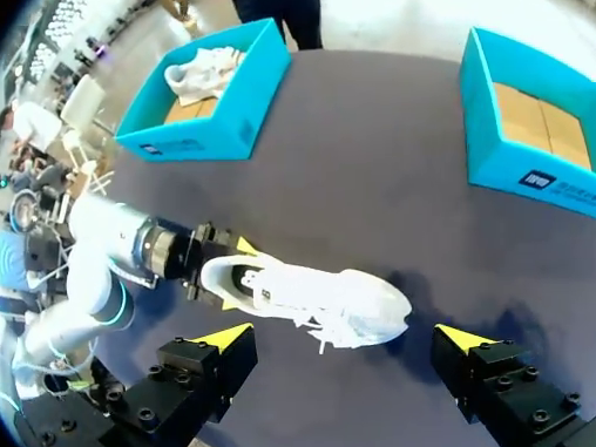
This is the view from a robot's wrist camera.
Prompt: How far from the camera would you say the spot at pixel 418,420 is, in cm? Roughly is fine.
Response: 27

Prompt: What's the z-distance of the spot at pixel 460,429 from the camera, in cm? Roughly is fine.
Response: 24

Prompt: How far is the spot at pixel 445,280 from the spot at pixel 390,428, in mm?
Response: 271

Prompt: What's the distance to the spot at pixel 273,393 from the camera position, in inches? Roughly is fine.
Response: 14

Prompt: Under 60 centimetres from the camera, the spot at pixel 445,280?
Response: yes

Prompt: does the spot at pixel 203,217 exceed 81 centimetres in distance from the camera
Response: no

